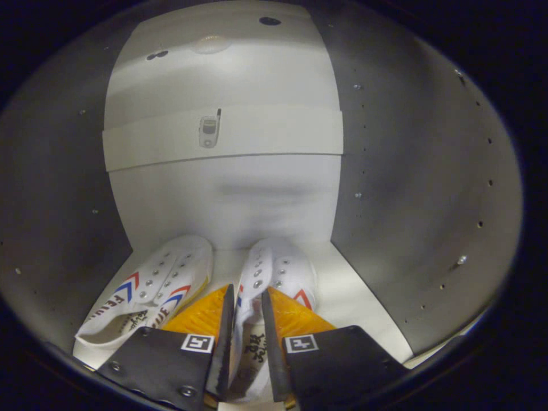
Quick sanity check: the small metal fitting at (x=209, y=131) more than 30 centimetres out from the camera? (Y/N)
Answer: N
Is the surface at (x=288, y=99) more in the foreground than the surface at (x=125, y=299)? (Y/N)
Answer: N
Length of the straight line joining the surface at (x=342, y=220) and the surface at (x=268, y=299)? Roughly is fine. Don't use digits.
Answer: Eighteen centimetres
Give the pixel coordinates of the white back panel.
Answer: (x=228, y=200)
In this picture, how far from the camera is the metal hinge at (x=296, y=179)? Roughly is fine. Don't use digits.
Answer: Not in view
